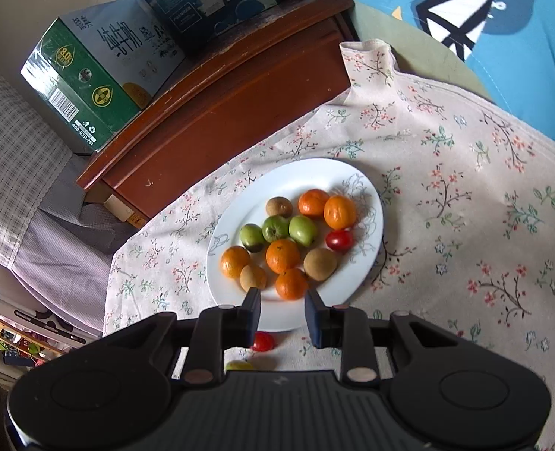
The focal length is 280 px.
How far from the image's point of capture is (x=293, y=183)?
330 millimetres

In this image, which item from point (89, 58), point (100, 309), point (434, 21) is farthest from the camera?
point (100, 309)

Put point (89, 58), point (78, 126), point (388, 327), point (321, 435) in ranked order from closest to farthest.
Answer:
point (321, 435) → point (388, 327) → point (89, 58) → point (78, 126)

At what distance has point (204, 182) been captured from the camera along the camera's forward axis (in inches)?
17.02

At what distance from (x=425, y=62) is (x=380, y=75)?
9.5 centimetres

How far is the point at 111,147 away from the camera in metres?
0.338

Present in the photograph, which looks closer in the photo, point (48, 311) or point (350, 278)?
point (350, 278)

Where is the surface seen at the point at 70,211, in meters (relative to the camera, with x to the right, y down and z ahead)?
(-0.477, -0.035, 0.508)

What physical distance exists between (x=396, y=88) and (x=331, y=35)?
115 millimetres

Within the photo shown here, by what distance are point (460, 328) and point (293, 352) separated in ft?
0.458

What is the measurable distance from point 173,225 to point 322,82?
1.047 feet

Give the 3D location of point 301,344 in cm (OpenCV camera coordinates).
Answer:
(2.1, 10.2, 22.2)

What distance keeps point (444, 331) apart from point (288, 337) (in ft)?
0.586

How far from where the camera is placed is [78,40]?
220mm

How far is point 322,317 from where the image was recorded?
9.9 cm

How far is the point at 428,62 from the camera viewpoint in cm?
20.5

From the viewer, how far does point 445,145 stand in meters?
0.251

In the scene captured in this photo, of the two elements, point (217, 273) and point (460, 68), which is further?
point (217, 273)

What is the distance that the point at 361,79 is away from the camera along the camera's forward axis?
32.0 centimetres

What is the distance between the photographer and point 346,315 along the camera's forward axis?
3.56 inches

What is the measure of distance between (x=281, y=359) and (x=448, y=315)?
144 mm

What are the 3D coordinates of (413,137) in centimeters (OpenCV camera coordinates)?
(15.4, -10.1, 27.7)

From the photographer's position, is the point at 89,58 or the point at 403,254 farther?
the point at 89,58
